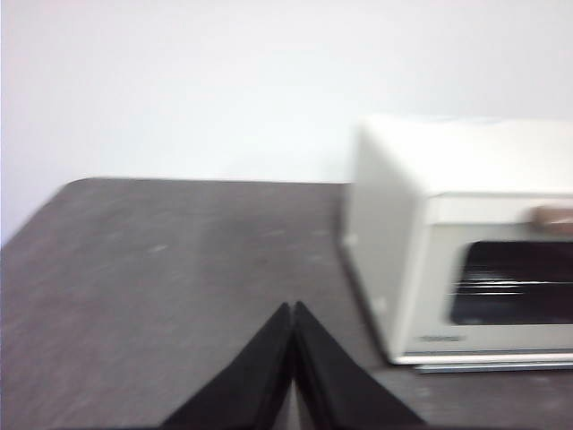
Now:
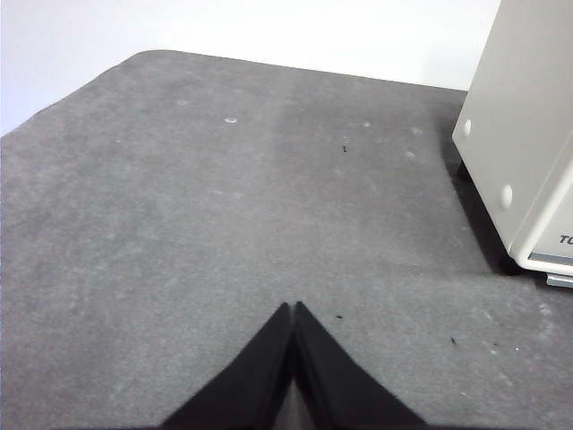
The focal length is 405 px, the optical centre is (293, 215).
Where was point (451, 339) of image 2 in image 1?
out of view
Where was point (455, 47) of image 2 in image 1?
[342, 152]
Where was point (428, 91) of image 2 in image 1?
[327, 189]
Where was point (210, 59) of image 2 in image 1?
[133, 181]
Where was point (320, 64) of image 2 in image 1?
[233, 175]
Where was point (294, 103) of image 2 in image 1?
[214, 220]
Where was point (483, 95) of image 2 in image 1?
[358, 217]
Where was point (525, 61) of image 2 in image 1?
[377, 203]
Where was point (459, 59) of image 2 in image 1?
[348, 161]
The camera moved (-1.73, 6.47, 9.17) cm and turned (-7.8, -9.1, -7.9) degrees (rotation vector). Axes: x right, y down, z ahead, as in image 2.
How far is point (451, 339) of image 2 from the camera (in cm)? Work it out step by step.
Same point in image 1: out of view, so can't triangulate
Depth ≈ 26.7 cm
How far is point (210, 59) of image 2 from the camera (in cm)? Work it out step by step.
Same point in image 1: (133, 181)
Lens distortion: small
Without the rotation = (133, 181) rotated by (7.8, 9.1, 7.9) degrees = (210, 110)
Parallax in y = 110 - 59 = 51 px
Pixels from centre = 110 - 215 = -105 px
Depth = (focal length * move down - pixels from centre * move ahead) / parallax = (405 * 6.47 - (-105) * 9.17) / 51 = (2620.35 - (-962.85)) / 51 = 3583.2 / 51 = 70.3 cm
